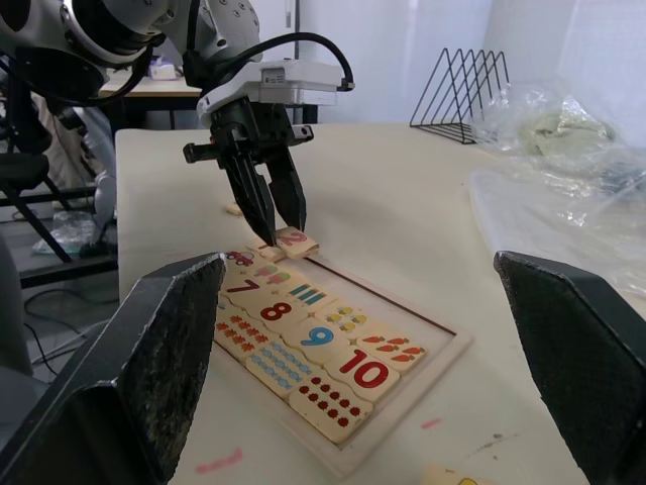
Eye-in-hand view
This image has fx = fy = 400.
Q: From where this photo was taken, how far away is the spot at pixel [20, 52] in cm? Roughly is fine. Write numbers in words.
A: Twenty-nine centimetres.
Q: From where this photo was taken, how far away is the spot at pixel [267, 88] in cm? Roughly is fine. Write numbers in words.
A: Twenty-six centimetres.
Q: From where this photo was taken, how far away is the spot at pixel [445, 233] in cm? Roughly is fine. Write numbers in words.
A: Thirty-nine centimetres.
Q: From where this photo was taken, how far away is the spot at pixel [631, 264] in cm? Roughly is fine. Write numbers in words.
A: Thirty-two centimetres.
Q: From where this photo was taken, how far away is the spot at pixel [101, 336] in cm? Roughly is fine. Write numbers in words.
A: Six centimetres.
